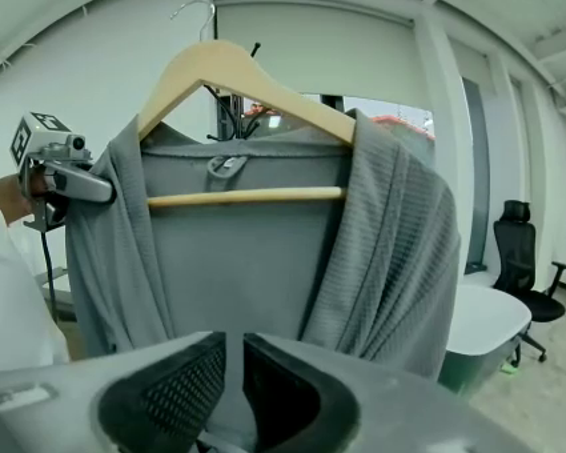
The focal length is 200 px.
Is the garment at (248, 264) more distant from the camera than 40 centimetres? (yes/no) No
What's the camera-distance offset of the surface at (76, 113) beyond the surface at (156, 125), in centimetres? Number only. 54.4
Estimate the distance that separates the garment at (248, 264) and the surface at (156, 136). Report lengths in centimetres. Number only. 16.8
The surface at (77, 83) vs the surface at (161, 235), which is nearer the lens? surface at (161, 235)
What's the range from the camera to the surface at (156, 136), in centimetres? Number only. 17.7
